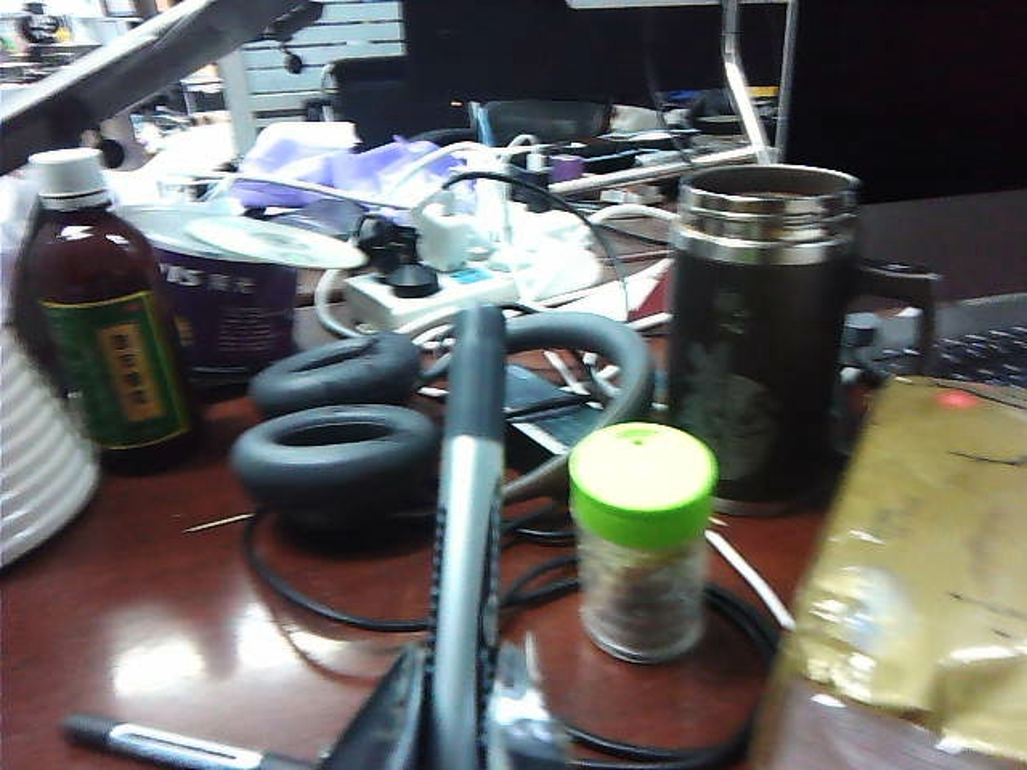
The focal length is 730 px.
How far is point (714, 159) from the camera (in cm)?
83.0
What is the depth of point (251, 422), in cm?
47.1
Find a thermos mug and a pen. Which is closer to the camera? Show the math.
Thermos mug: at (767, 265), depth ≈ 30.6 cm
Pen: at (108, 730), depth ≈ 25.9 cm
Comparison: 25.9 < 30.6
Closer to the camera: pen
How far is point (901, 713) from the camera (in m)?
0.16
